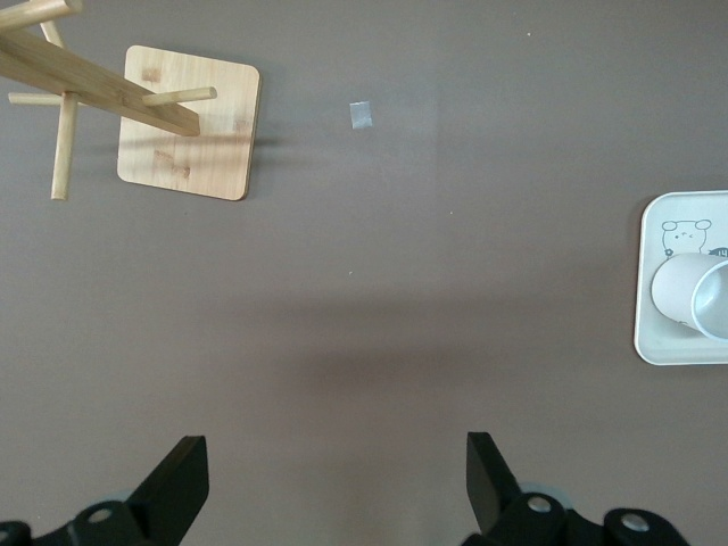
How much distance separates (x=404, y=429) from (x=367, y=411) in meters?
0.06

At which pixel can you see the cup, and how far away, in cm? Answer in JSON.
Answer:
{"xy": [693, 298], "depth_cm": 50.1}

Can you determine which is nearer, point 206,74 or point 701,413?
point 206,74

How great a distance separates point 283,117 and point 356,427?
411 mm

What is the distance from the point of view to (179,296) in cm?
57.3

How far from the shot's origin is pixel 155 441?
1.992 feet

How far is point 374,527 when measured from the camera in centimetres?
61.9

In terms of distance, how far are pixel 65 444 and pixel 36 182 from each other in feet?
1.18

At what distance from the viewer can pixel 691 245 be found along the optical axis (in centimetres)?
54.5

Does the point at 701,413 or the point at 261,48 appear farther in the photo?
the point at 701,413

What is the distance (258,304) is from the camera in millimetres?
572

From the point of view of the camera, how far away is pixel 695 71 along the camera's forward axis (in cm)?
51.4

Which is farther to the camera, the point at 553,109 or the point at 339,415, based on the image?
the point at 339,415

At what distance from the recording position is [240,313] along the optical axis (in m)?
0.57

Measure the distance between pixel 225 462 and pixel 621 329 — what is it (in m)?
0.56

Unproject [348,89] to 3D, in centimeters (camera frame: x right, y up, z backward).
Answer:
(-2.3, 22.6, -52.7)

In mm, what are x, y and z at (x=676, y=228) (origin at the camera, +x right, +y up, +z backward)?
(383, 62, -541)

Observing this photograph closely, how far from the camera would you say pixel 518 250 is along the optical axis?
1.812ft
